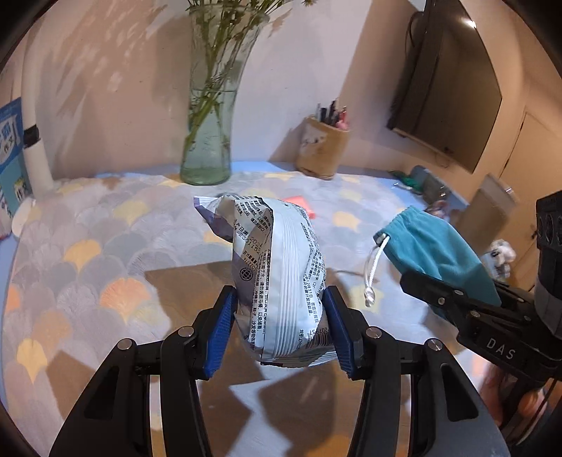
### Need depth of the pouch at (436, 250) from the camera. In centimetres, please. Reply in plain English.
Depth: 14.7 cm.

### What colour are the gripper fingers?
Black

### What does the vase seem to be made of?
It seems to be made of clear glass.

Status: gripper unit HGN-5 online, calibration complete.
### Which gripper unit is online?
HGN-5

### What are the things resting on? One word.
Table

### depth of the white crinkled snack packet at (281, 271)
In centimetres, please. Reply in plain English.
Approximately 9.9 cm.

